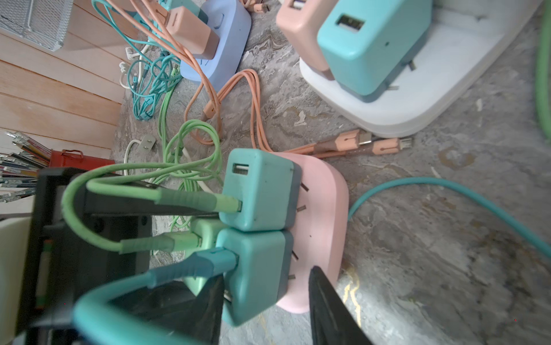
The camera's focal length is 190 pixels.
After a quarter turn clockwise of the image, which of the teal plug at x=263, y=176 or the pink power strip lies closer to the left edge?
The pink power strip
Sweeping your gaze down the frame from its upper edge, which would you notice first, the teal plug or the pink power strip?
The teal plug
